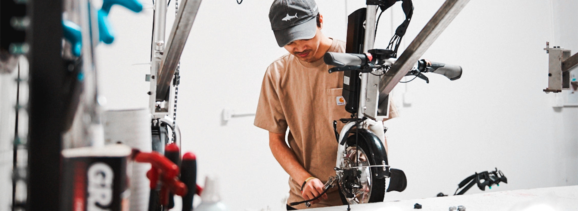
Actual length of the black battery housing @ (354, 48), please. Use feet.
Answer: 1.2
